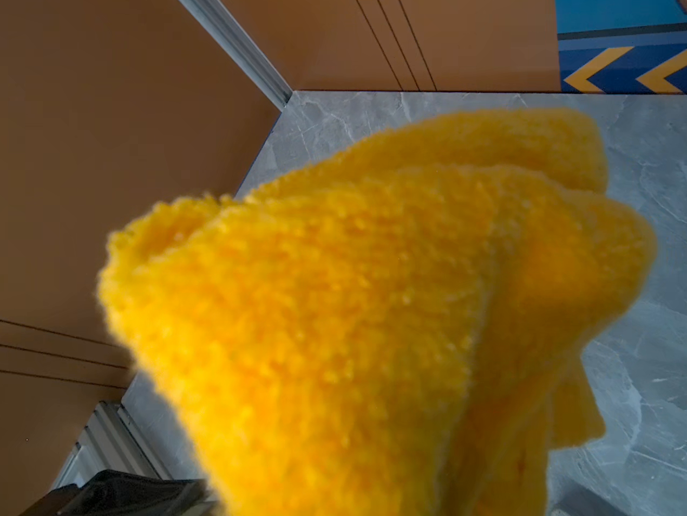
If I'm looking through this camera, how far away is the spot at pixel (339, 245) in centimeters? Tell me briefly.

5.5 centimeters from the camera.

From the camera, how far is the spot at pixel (146, 1) in centimeters? Tell me briefly.

Looks like 63.7 centimeters.

Find out if the spot at pixel (146, 101) is farther than 100 centimeters from the camera
Reply YES or NO.

NO

Judging from the image, how far is the spot at pixel (603, 114) from the spot at pixel (339, 245) in centimeters? Tell me briefly.

My estimate is 54.0 centimeters.

How far off is the spot at pixel (675, 330) from whoever took this picture in centimeters? Tell me briefly.

Roughly 33.8 centimeters from the viewpoint.

If I drew a straight line from the spot at pixel (146, 1) to the spot at pixel (675, 330), how long would it be in centimeters? Tell me briefly.

roughly 88.3 centimeters

What is the distance between the camera and the spot at pixel (87, 220) in centimeters? Tell me briefly.

67.3 centimeters from the camera.

